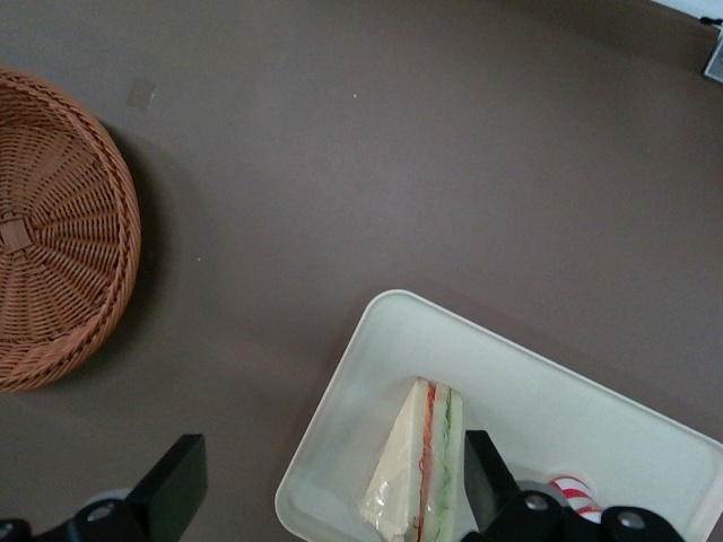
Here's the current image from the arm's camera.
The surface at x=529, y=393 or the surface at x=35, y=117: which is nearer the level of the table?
the surface at x=529, y=393
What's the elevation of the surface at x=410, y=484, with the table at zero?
about 3.3 inches
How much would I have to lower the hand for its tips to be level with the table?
about 10.5 inches
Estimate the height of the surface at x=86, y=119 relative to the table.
about 2.4 inches
